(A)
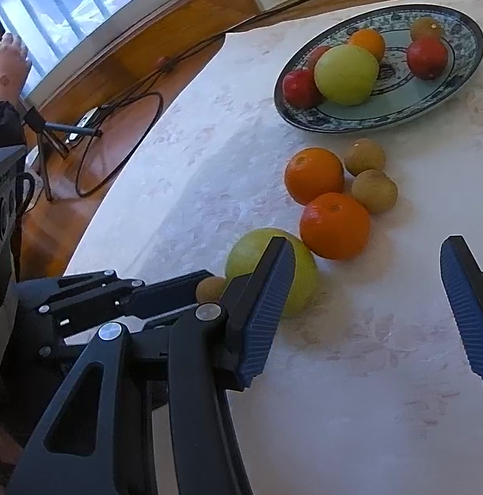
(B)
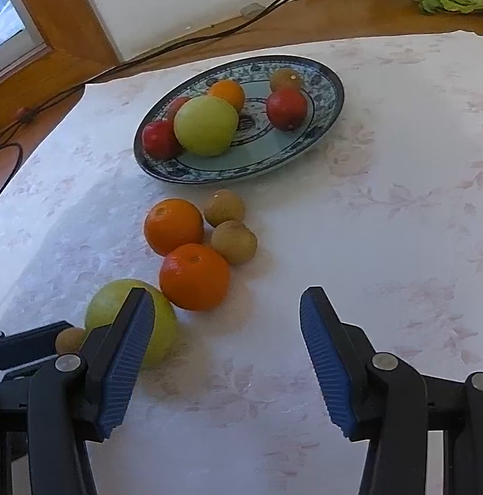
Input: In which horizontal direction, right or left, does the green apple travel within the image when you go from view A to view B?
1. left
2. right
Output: 1. left
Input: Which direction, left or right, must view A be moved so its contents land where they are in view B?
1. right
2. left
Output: 2. left
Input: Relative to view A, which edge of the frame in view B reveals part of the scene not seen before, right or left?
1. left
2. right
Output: 2. right
